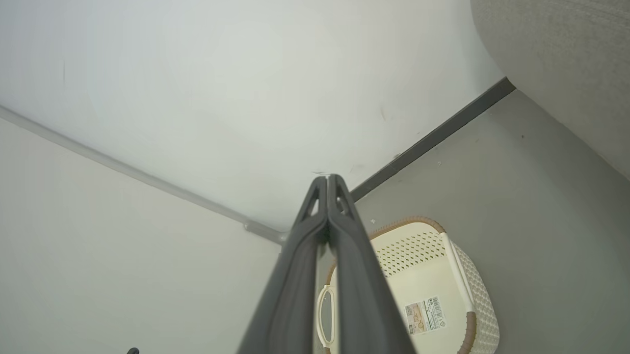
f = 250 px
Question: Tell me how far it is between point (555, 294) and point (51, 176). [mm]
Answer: That's roughly 1013 mm.

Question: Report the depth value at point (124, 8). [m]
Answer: Close to 0.433 m.

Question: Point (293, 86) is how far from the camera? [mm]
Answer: The depth is 541 mm.

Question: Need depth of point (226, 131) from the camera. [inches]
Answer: Point (226, 131) sits about 24.9 in away.

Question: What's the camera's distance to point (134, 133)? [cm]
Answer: Depth: 64.2 cm.

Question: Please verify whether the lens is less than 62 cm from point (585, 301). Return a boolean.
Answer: True

